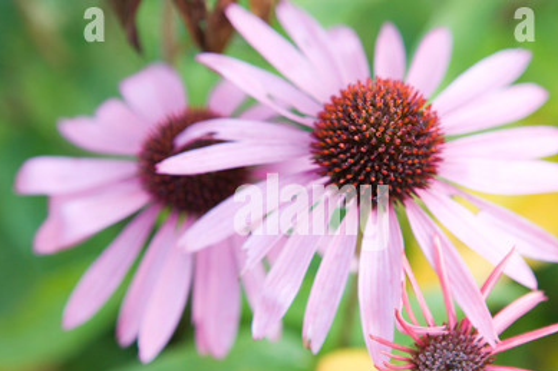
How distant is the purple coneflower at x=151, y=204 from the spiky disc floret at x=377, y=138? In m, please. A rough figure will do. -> 0.07 m
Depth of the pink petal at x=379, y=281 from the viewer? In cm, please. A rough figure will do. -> 22 cm
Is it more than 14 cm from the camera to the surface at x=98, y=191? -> yep
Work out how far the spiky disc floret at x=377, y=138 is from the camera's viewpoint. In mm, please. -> 235 mm
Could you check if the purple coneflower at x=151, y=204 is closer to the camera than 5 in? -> nope
